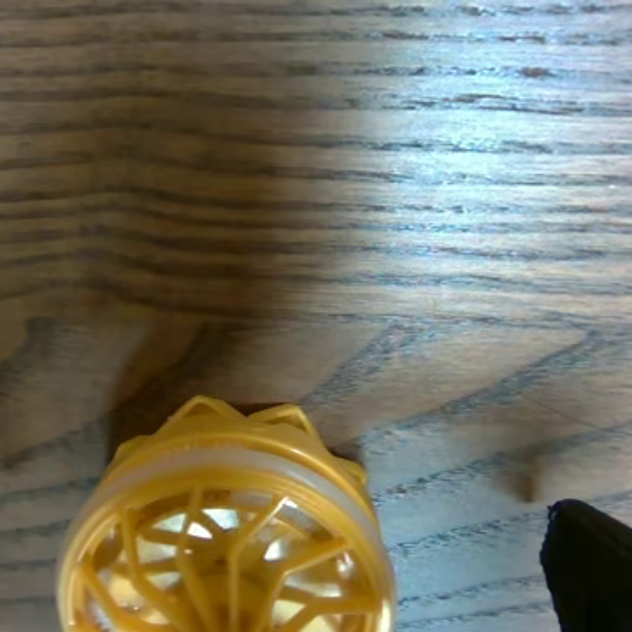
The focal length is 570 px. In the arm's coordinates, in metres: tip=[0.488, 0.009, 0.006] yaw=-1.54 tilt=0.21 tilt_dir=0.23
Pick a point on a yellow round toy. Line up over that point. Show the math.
Yellow round toy: pixel (223, 538)
Where the gripper would land: (264, 519)
Offset right in the picture: about -0.005 m
Offset up in the picture: about 0.006 m (measured in the arm's xy plane; from this camera angle, the point appears below the landing spot)
Picture right, in the arm's axes = (cos(yaw), sin(yaw)) = (cos(-1.54), sin(-1.54)) = (0.031, -1.000)
Picture up, in the arm's axes = (-sin(yaw), cos(yaw)) = (1.000, 0.031)
Move = offset right * picture right + offset up * picture up = -0.005 * (0.031, -1.000) + 0.006 * (1.000, 0.031) = (0.006, 0.005) m
Target = tip + move = (0.488, 0.009) + (0.006, 0.005) = (0.494, 0.014) m
Distance to move = sqrt(0.006^2 + 0.005^2) = 0.008 m
Already lined up (within 0.02 m)? 0.008 < 0.02, so yes
